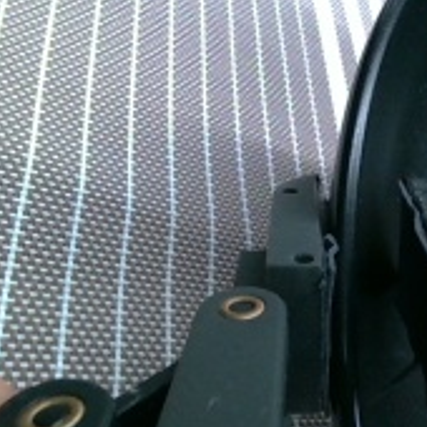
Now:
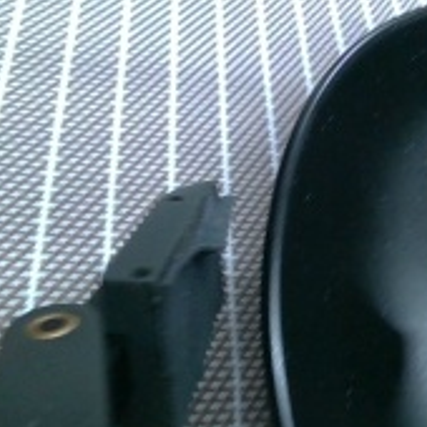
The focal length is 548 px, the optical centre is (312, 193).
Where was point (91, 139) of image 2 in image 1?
[31, 20]
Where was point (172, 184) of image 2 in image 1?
[91, 70]
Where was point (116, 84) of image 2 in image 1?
out of view
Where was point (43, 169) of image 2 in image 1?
out of view
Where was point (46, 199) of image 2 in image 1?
out of view
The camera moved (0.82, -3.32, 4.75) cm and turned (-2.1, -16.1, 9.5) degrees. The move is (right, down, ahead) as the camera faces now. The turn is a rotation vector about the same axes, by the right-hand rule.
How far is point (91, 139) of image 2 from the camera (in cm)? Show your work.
Match in image 1: (31, 20)
Lens distortion: small
With the camera's turn undone = (31, 20) rotated by (2.1, 16.1, -9.5) degrees = (179, 49)
Parallax in y = 49 - 139 = -90 px
Pixels from centre = 49 - 193 = -144 px
Depth = (focal length · move down - pixels from centre · move ahead) / parallax = (548 · (-3.32) - (-144) · 4.75) / (-90) = (-1819.36 - (-684)) / (-90) = -1135.36 / (-90) = 12.6 cm
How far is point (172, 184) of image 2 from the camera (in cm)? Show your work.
Match in image 1: (91, 70)
Lens distortion: small
With the camera's turn undone = (91, 70) rotated by (2.1, 16.1, -9.5) degrees = (237, 82)
Parallax in y = 82 - 184 = -102 px
Pixels from centre = 82 - 193 = -111 px
Depth = (focal length · move down - pixels from centre · move ahead) / parallax = (548 · (-3.32) - (-111) · 4.75) / (-102) = (-1819.36 - (-527.25)) / (-102) = -1292.11 / (-102) = 12.7 cm
